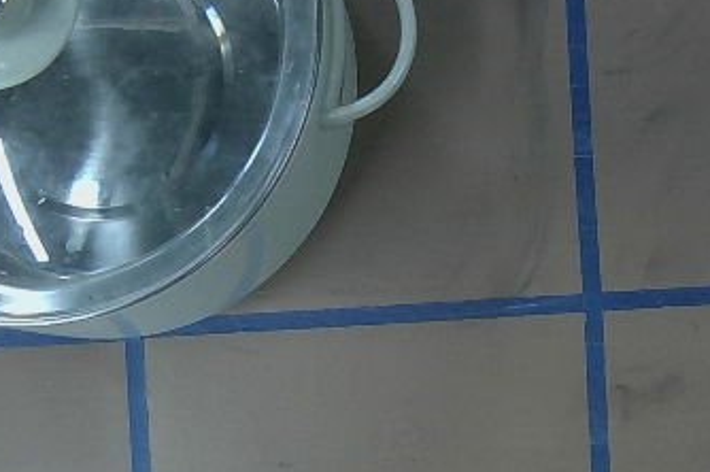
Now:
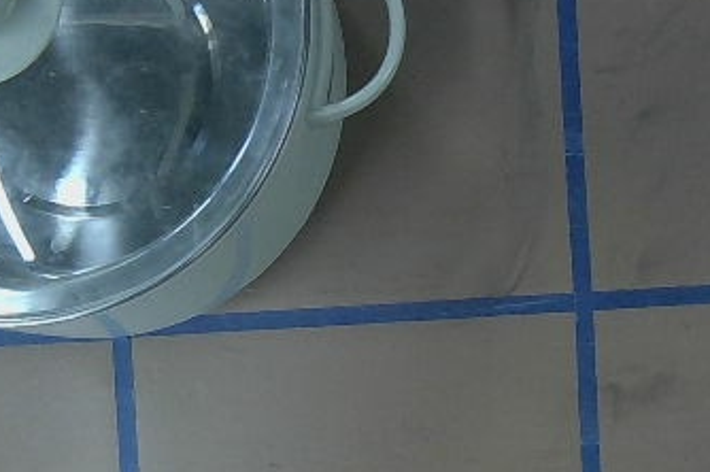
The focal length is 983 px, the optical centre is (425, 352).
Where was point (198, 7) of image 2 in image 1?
[211, 10]
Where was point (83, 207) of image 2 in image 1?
[97, 209]
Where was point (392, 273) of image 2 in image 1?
[402, 274]
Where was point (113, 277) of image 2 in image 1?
[127, 277]
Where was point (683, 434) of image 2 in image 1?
[692, 435]
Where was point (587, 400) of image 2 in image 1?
[597, 401]
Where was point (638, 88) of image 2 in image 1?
[647, 90]
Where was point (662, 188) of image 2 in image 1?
[671, 189]
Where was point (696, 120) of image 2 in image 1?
[704, 121]
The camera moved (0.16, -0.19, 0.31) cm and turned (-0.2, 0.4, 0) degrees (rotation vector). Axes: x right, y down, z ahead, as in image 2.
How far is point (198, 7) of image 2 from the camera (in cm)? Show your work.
Same point in image 1: (211, 10)
Lens distortion: small
Without the rotation = (211, 10) rotated by (0.2, -0.4, 0) degrees = (204, 6)
Shift in x = 204 - 198 = 6 px, too small to triangulate
Estimated depth ≈ 44.9 cm
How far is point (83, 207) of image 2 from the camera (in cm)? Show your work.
Same point in image 1: (97, 209)
Lens distortion: small
Without the rotation = (97, 209) rotated by (0.2, -0.4, 0) degrees = (89, 205)
Shift in x = 89 - 83 = 6 px, too small to triangulate
Estimated depth ≈ 45.7 cm
